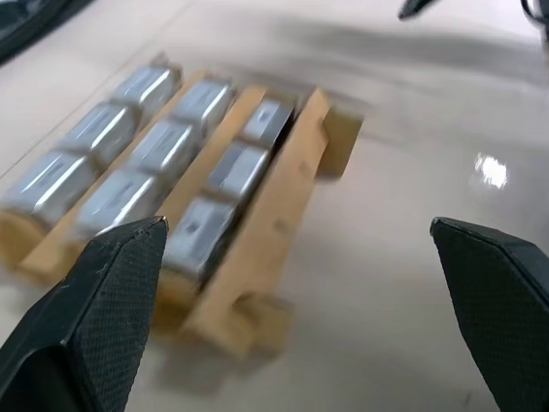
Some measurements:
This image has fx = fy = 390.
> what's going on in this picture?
a blurry wrist-camera view shows rows of shiny silver blocks held in a brown cardboard holder on a pale, glossy surface, with two dark gripper fingers in the foreground.
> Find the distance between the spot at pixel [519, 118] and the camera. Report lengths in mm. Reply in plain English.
That's 327 millimetres.
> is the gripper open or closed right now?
it's open, with a wide gap between the two fingers.
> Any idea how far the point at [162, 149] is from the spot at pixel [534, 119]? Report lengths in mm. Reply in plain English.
It comes to 311 millimetres.
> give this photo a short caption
silvery blocks in a cardboard holder
